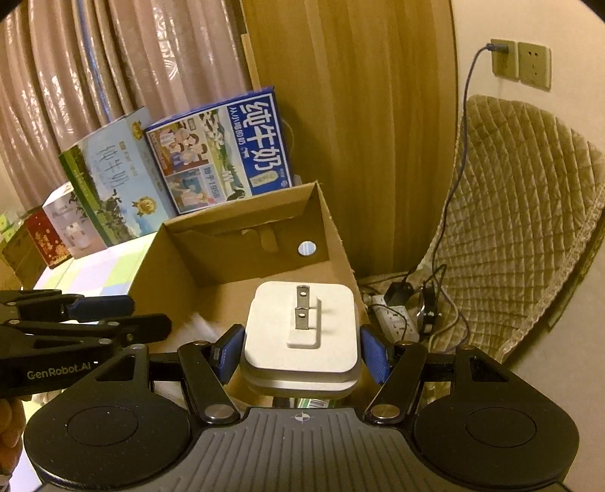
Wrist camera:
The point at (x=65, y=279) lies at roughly 535 millimeters from the camera.
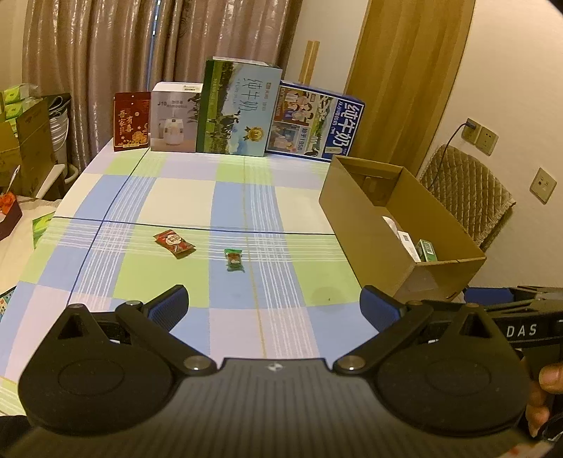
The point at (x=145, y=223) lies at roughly 456 millimeters from the camera.
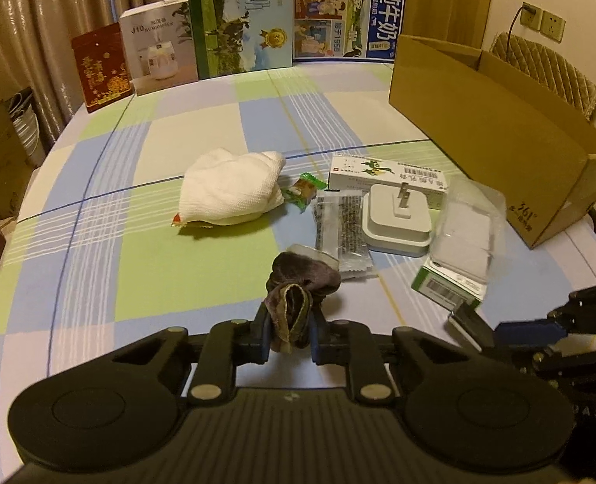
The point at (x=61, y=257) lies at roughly 231 millimeters from the camera.
